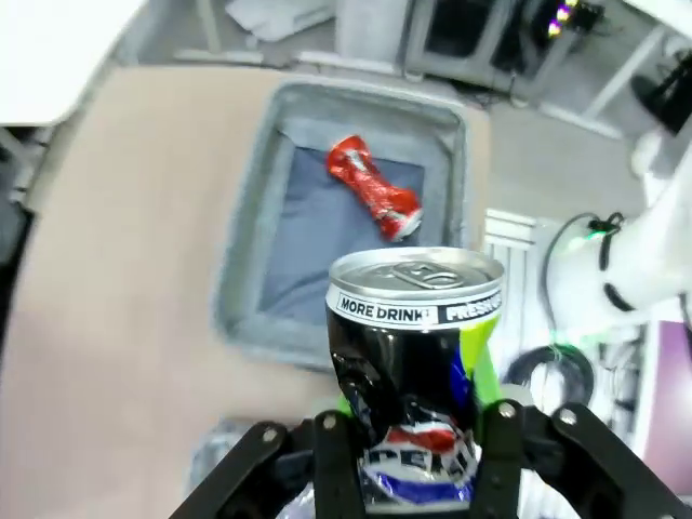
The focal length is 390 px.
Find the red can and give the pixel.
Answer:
(374, 189)

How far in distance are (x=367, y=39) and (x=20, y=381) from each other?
1624 millimetres

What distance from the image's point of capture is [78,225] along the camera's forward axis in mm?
429

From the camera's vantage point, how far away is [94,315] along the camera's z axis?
39.9cm

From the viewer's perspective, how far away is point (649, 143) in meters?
1.404

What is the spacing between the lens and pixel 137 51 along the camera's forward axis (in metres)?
1.589

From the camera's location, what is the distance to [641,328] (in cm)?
53.3

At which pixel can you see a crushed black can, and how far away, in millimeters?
(417,357), 97 millimeters

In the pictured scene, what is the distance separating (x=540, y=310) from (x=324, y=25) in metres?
1.647

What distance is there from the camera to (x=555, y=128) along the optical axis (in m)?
1.522

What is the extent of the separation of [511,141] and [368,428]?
1.634 meters

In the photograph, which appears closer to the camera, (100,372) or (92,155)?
(100,372)

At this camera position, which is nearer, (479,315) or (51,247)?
(479,315)

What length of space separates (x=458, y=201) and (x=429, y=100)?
120 millimetres

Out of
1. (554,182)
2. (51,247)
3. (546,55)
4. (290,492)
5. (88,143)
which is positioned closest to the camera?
(290,492)

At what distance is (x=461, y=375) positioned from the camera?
9.9 centimetres

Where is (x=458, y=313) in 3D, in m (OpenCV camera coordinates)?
(0.029, 0.012, 0.097)

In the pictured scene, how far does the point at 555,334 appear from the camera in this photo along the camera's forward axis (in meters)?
0.542

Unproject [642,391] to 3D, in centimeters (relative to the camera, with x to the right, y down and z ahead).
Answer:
(49.3, 21.0, 49.4)
